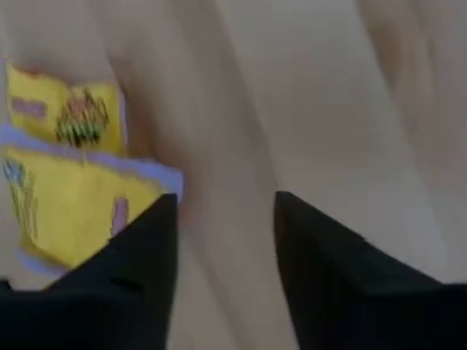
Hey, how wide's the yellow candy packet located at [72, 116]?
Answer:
2.3 centimetres
